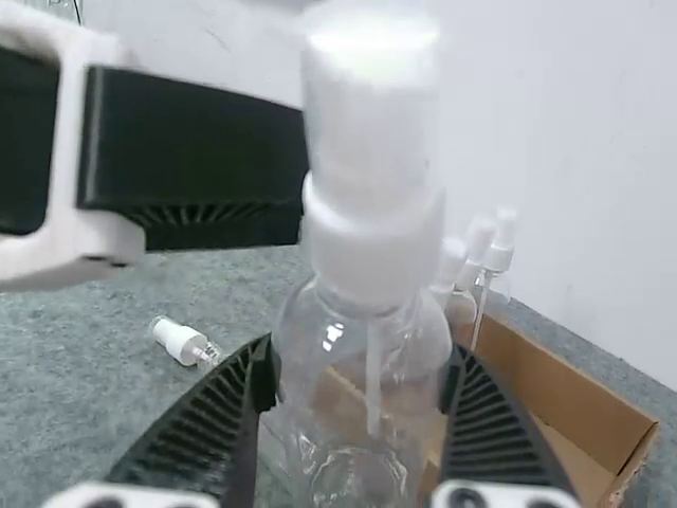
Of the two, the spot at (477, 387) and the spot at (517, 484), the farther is the spot at (477, 387).
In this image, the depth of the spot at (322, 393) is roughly 0.113m.
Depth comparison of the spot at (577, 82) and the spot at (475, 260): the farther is the spot at (577, 82).
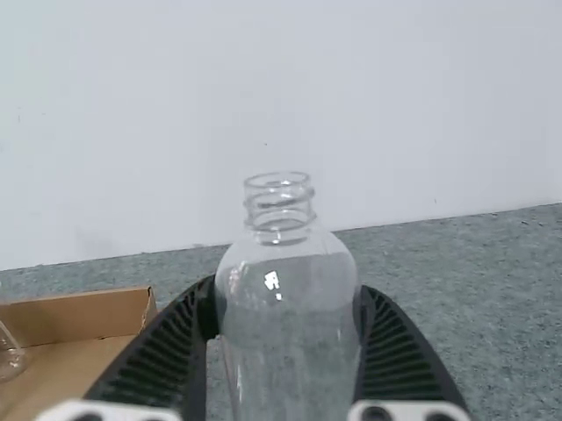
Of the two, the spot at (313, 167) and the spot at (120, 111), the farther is the spot at (313, 167).
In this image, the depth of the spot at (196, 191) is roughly 0.507m.
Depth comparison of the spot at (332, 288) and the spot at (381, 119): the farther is the spot at (381, 119).
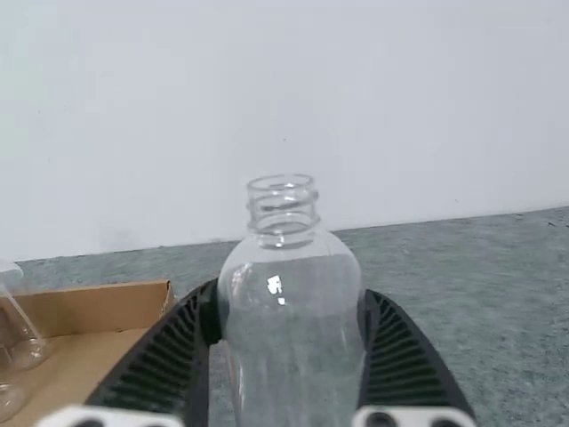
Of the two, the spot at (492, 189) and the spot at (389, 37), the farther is the spot at (492, 189).
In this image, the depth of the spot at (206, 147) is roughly 0.487m.
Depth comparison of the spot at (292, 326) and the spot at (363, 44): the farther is the spot at (363, 44).
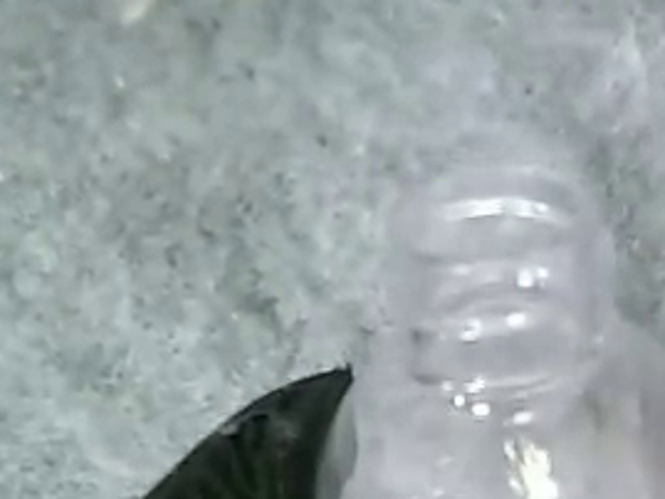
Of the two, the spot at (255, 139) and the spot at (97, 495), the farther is the spot at (97, 495).
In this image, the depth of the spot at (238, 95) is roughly 0.135m.
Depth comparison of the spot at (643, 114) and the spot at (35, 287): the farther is the spot at (35, 287).
